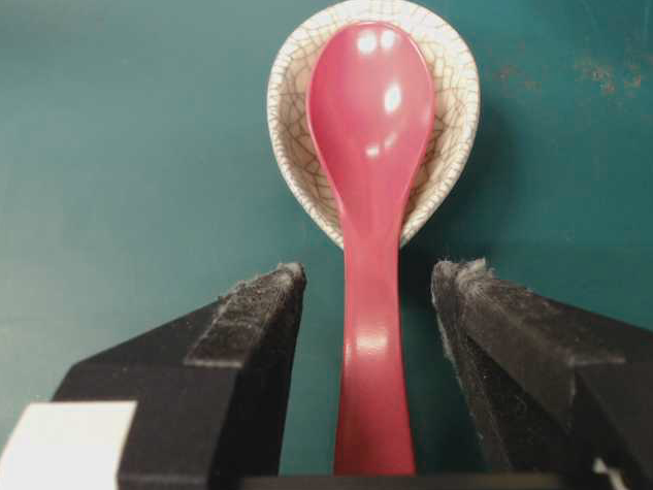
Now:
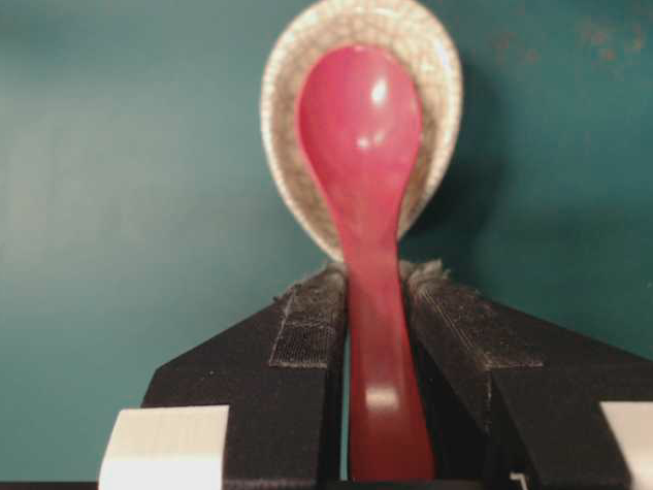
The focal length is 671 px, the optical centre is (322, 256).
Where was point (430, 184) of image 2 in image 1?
[450, 176]
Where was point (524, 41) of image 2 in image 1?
[528, 73]
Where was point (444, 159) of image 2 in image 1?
[464, 153]
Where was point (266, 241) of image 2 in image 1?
[257, 247]
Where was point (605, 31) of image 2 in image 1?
[605, 69]
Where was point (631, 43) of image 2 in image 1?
[631, 81]
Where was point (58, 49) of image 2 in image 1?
[39, 50]
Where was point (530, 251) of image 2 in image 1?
[546, 267]
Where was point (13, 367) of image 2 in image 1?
out of view
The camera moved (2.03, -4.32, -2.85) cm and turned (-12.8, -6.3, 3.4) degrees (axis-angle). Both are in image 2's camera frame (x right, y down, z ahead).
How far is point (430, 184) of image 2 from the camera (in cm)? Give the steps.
Same point in image 1: (450, 176)
Lens distortion: small
With the camera's turn undone = (450, 176) rotated by (12.8, 6.3, -3.4) degrees = (528, 2)
Shift in y = 2 - 184 = -182 px
Pixels from centre = 2 - 256 = -254 px
Depth = (focal length · move down - pixels from centre · move ahead) / shift = (671 · (-4.32) - (-254) · (-2.85)) / (-182) = (-2898.72 - 723.9) / (-182) = -3622.62 / (-182) = 19.9 cm
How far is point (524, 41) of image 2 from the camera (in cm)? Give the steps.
Same point in image 1: (528, 73)
Lens distortion: small
With the camera's turn undone = (528, 73) rotated by (12.8, 6.3, -3.4) degrees = (619, -131)
Shift in y = -131 - 41 = -172 px
Pixels from centre = -131 - 256 = -387 px
Depth = (focal length · move down - pixels from centre · move ahead) / shift = (671 · (-4.32) - (-387) · (-2.85)) / (-172) = (-2898.72 - 1102.95) / (-172) = -4001.67 / (-172) = 23.3 cm
